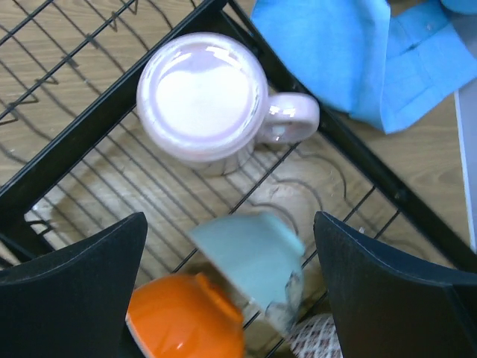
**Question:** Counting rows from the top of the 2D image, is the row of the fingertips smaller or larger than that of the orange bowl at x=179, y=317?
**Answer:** smaller

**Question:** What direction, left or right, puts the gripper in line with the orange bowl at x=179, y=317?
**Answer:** left

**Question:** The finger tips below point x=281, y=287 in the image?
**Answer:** no

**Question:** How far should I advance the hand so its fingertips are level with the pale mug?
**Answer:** around 71 millimetres

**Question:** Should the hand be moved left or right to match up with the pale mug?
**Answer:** left

